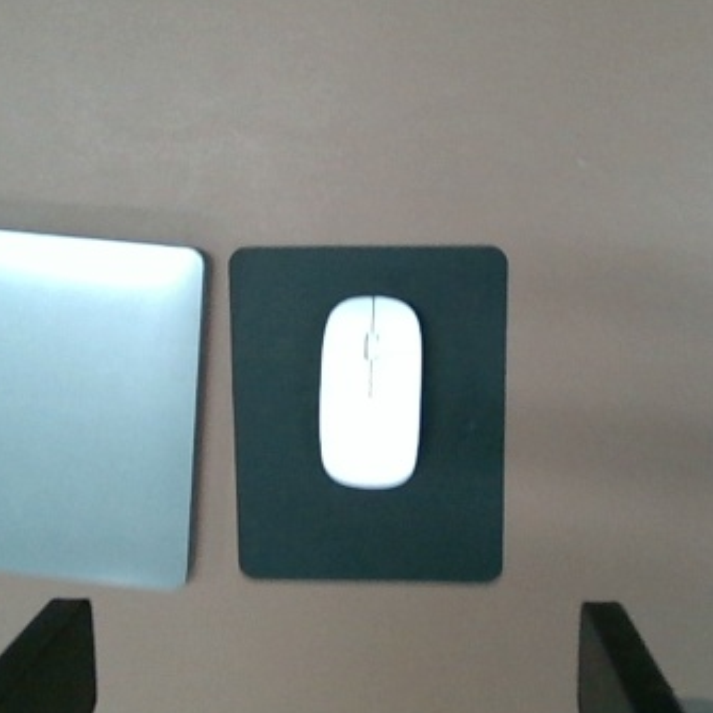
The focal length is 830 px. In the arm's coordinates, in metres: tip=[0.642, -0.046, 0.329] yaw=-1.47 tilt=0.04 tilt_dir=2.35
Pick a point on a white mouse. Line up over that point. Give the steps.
White mouse: pixel (373, 339)
Spot straight below the gripper: (386, 379)
Offset right in the picture ≈ -0.007 m
Offset up in the picture ≈ 0.023 m
Picture right, in the arm's axes = (cos(yaw), sin(yaw)) = (cos(-1.47), sin(-1.47)) = (0.101, -0.995)
Picture up, in the arm's axes = (-sin(yaw), cos(yaw)) = (0.995, 0.101)
Move = offset right * picture right + offset up * picture up = -0.007 * (0.101, -0.995) + 0.023 * (0.995, 0.101) = (0.022, 0.009) m
New position = tip + move = (0.642, -0.046) + (0.022, 0.009) = (0.664, -0.037) m
Distance to move = sqrt(0.022^2 + 0.009^2) = 0.024 m
Lined up already (within 0.02 m)? 0.024 >= 0.02, so no
